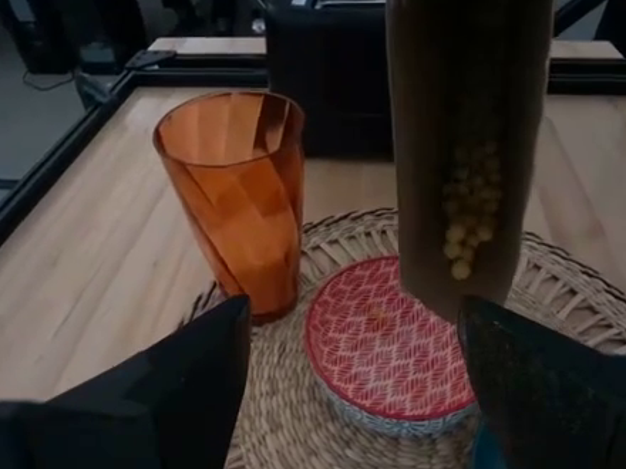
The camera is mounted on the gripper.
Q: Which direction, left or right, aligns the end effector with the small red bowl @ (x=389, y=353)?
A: Right for the small red bowl @ (x=389, y=353).
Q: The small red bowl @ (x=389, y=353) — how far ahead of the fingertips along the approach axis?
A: 143 millimetres from the fingertips.
